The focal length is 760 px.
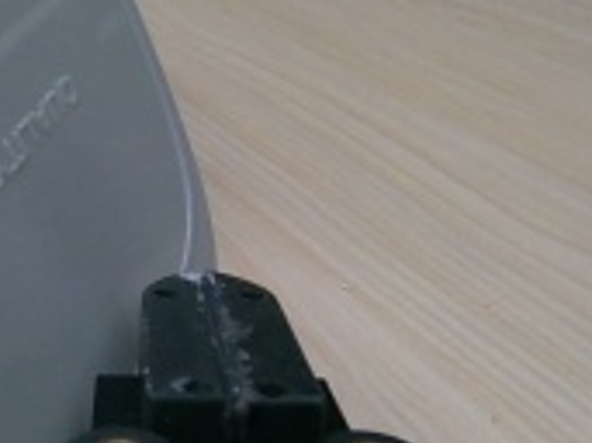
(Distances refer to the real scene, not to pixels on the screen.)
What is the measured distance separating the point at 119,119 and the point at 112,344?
0.045m

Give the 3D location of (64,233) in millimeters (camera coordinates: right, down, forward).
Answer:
(-35, 2, 111)

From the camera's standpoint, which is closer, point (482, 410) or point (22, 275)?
point (22, 275)

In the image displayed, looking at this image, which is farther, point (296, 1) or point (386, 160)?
point (296, 1)

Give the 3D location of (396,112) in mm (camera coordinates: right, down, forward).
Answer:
(44, -50, 372)

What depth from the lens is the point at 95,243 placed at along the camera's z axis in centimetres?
12.1

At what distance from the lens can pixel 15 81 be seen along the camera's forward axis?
0.339 ft

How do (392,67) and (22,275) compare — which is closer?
(22,275)

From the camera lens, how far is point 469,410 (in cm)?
24.2

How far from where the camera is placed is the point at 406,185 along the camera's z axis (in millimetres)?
328

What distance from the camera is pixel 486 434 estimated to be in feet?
0.773

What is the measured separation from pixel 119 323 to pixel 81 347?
1.6 centimetres

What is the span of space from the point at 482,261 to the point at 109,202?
0.193 metres

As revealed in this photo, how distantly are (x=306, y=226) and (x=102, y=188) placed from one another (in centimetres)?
17.8

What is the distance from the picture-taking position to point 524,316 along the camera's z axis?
27.5 cm

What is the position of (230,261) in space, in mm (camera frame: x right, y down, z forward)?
(-25, 15, 285)

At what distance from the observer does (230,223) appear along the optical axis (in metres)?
0.302

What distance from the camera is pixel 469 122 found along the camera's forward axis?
0.369 meters

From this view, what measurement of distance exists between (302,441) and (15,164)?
0.177ft

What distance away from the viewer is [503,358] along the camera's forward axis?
259 millimetres

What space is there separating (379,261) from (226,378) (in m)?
0.214

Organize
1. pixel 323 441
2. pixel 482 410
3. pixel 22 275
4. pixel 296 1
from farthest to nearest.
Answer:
pixel 296 1 > pixel 482 410 > pixel 22 275 > pixel 323 441

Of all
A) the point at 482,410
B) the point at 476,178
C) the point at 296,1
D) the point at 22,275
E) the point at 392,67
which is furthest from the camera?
the point at 296,1
